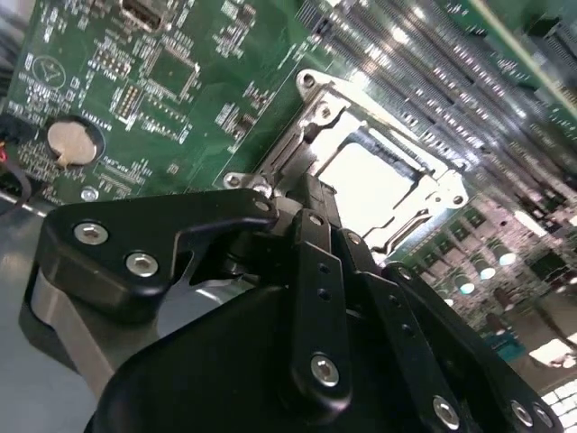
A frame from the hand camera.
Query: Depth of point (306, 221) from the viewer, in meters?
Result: 0.116 meters.
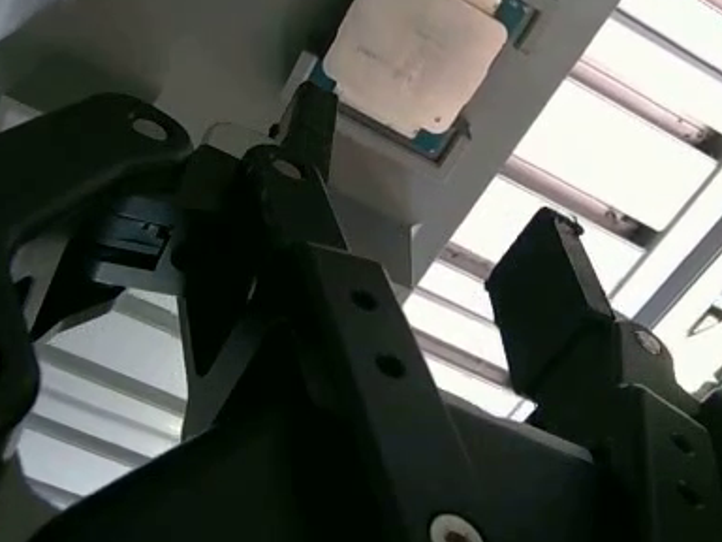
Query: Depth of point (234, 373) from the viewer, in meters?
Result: 0.098 meters.
